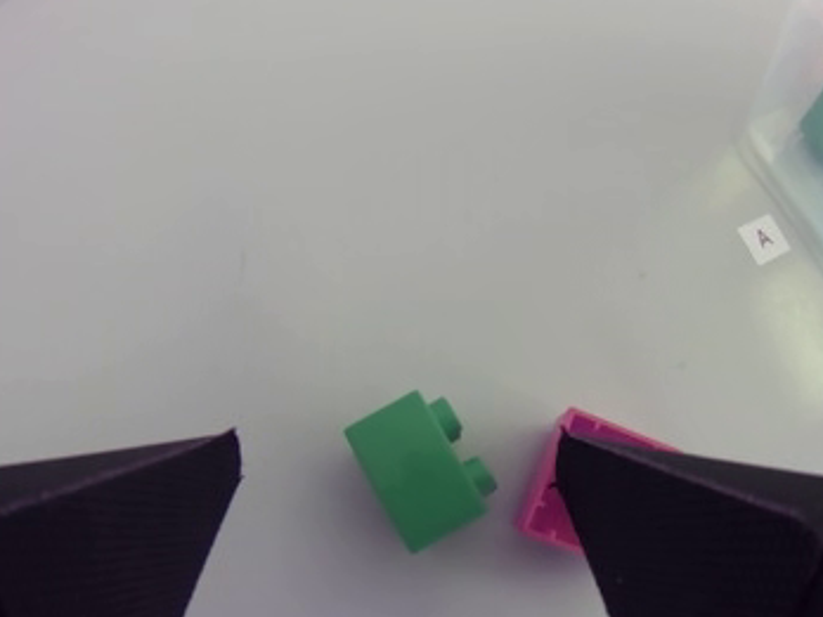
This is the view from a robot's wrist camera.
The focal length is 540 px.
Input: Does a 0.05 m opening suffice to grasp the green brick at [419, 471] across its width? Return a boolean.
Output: True
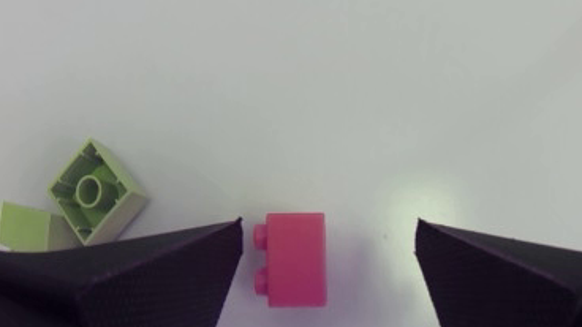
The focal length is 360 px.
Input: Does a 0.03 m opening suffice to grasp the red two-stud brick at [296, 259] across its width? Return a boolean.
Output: True
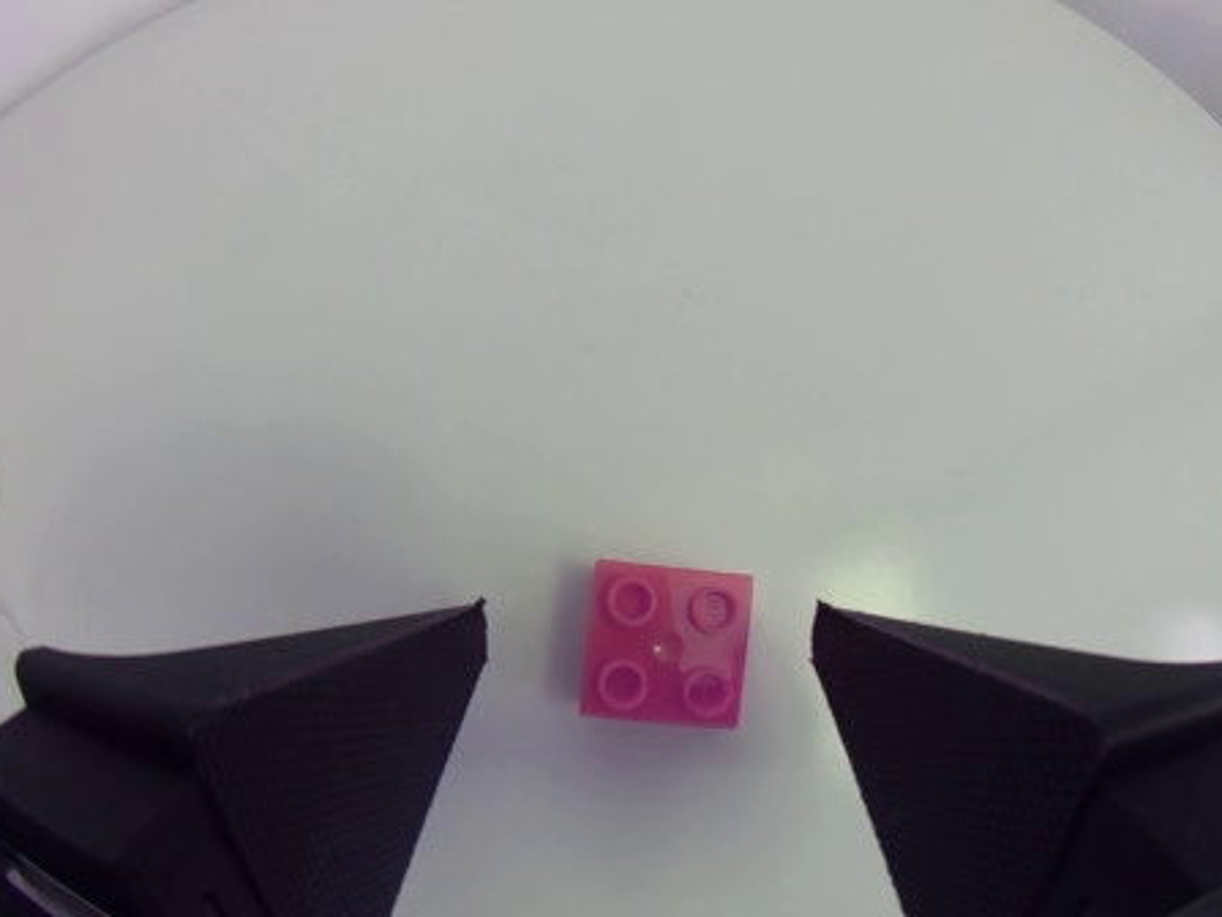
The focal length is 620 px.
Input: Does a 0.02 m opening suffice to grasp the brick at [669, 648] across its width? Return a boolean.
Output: False
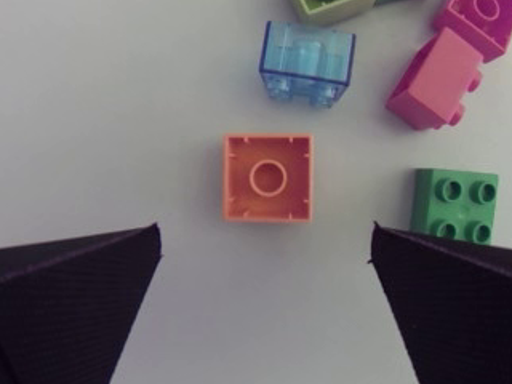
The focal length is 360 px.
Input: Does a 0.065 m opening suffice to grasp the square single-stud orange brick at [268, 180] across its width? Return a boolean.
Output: True
